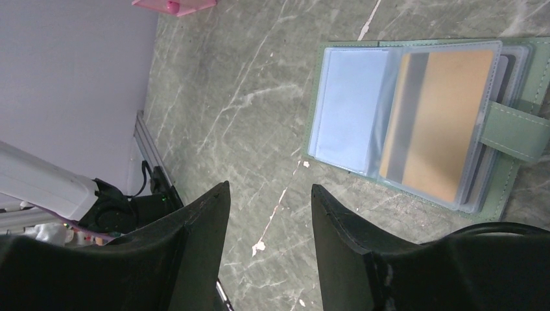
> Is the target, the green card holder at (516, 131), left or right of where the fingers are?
Right.
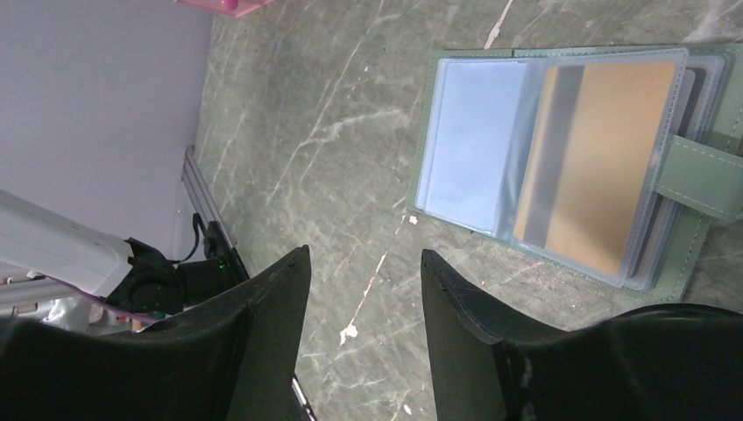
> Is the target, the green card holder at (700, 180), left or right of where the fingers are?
Right.
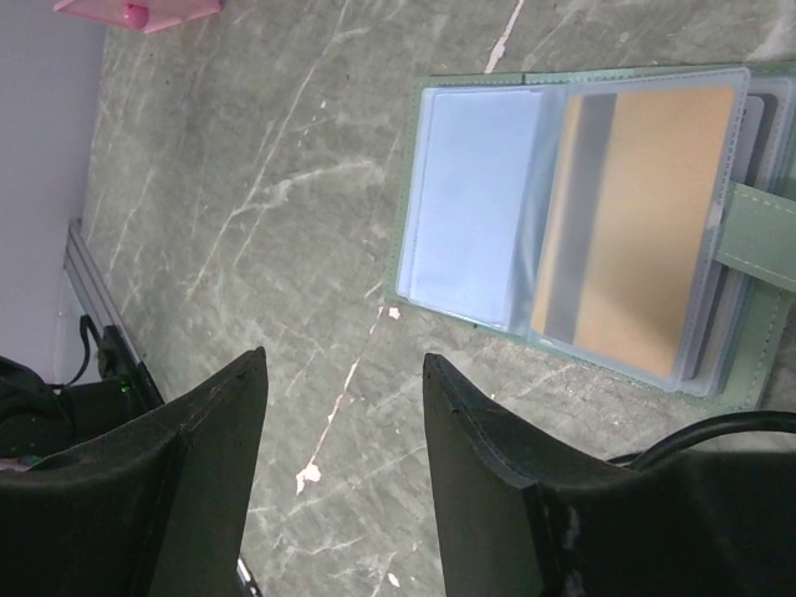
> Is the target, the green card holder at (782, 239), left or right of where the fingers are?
Right.
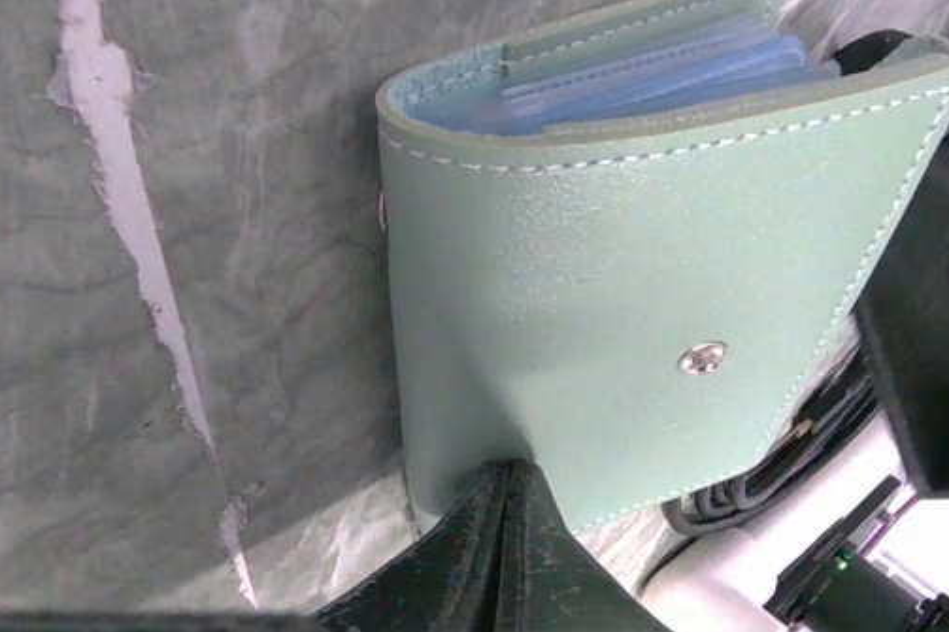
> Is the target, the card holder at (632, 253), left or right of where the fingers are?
Right.
